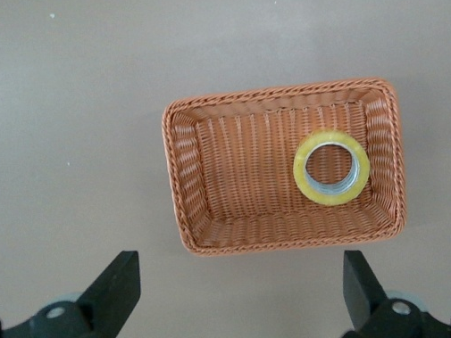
The gripper must shift which way to line up with the brown basket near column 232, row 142, left or right?
A) right
B) left
B
left shift needed to align gripper with the tape?
A) No
B) Yes
A
How far ahead along the tool axis is the brown basket from the TCP?
A) 402 millimetres
B) 213 millimetres
A
How far away along the pointing direction is the tape from the gripper fingertips?
A) 549 millimetres
B) 352 millimetres
C) 145 millimetres
D) 226 millimetres
B
